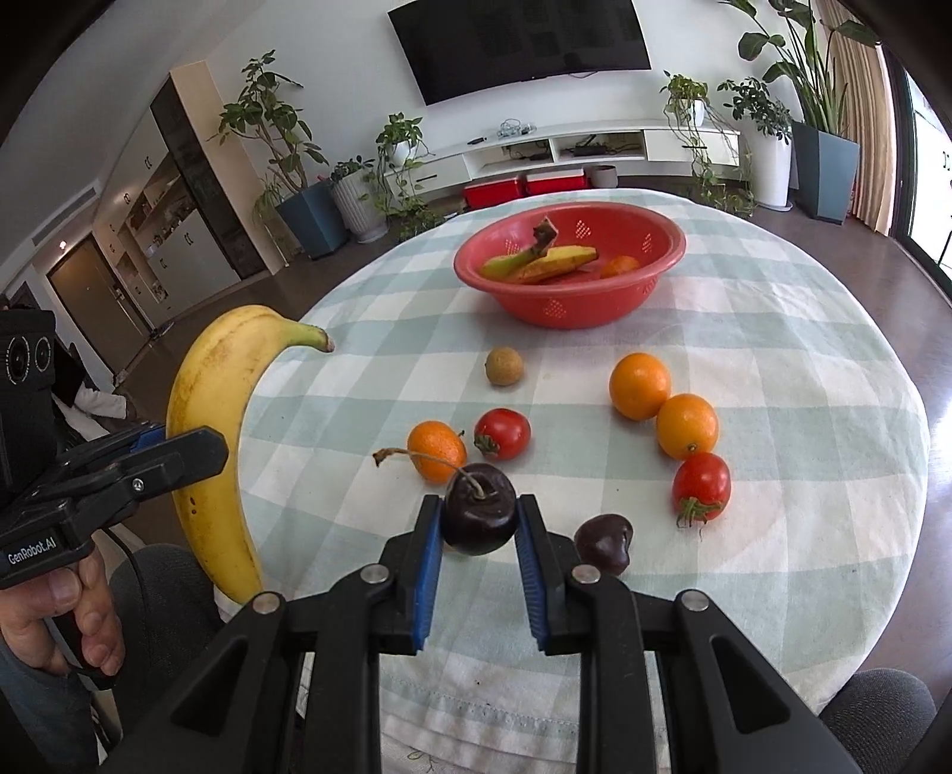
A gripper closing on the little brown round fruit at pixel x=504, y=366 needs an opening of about 26 mm.
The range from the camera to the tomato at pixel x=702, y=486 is 138 mm.
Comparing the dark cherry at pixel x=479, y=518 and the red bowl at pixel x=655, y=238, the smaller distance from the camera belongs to the dark cherry.
